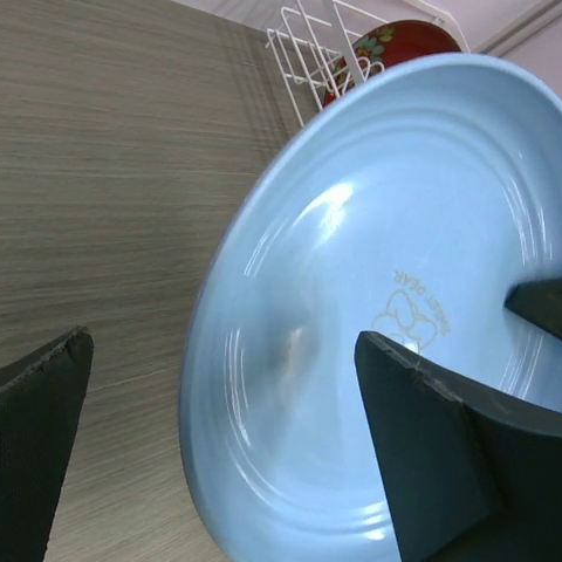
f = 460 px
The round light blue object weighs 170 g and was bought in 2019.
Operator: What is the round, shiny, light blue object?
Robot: A plate
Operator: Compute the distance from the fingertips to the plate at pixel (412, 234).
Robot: 8.4 centimeters
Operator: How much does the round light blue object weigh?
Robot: 170 g
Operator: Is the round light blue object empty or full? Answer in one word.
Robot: Empty
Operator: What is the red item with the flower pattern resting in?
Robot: A white wire rack
